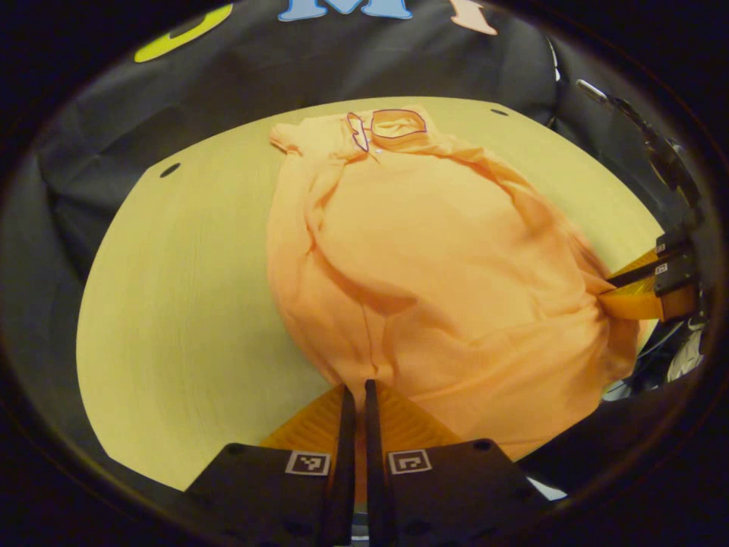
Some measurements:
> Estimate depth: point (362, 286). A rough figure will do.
7 in
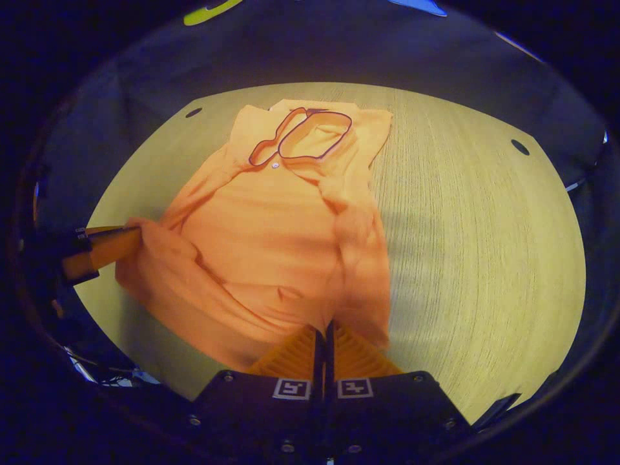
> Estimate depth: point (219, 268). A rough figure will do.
7 in
